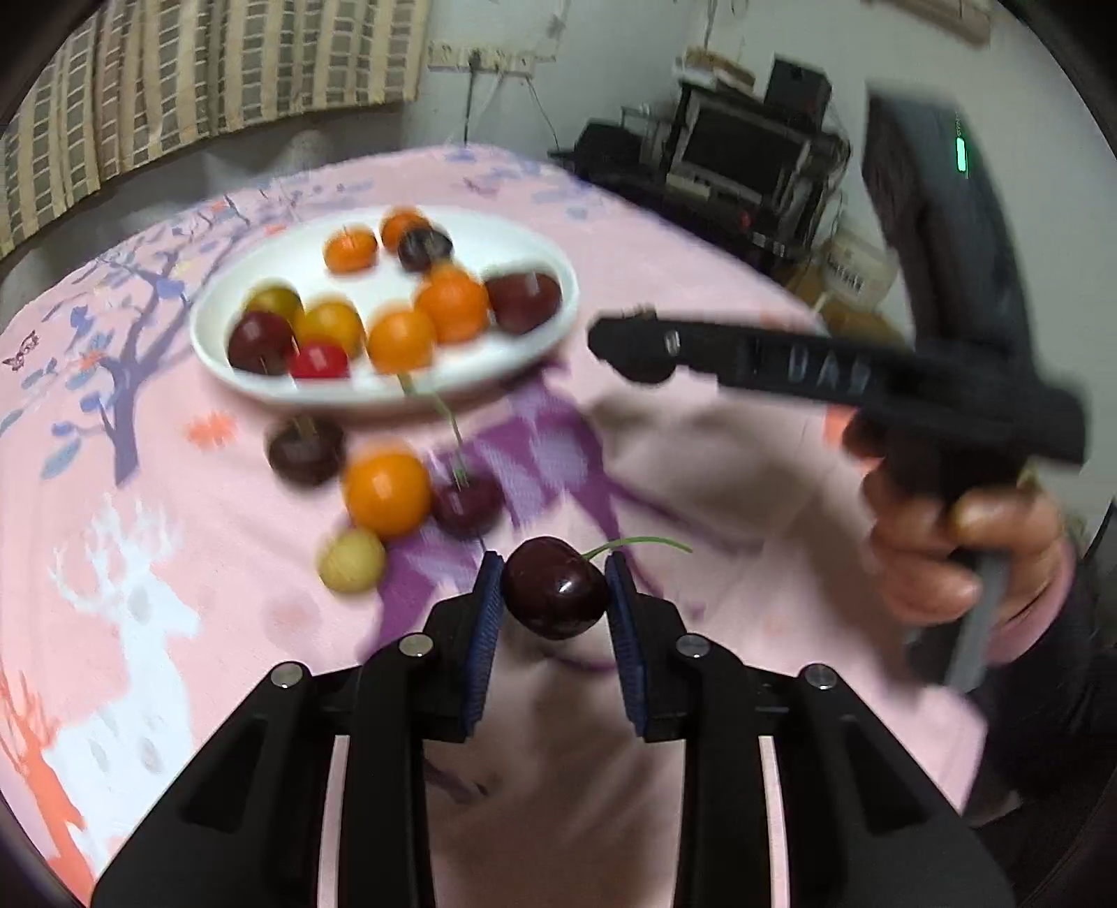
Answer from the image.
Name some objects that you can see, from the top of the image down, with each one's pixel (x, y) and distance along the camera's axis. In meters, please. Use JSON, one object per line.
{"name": "black monitor", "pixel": [724, 147], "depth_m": 1.088}
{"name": "orange fruit", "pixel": [397, 222], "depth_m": 0.286}
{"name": "white plate", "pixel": [485, 245], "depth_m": 0.321}
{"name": "orange fruit", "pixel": [352, 249], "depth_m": 0.263}
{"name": "yellow-green fruit", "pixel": [280, 299], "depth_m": 0.198}
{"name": "orange fruit", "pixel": [457, 305], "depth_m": 0.215}
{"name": "orange fruit", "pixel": [335, 320], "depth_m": 0.192}
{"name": "orange fruit", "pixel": [400, 341], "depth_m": 0.191}
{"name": "orange fruit", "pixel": [387, 494], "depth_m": 0.147}
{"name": "yellow-green fruit", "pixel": [352, 562], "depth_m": 0.135}

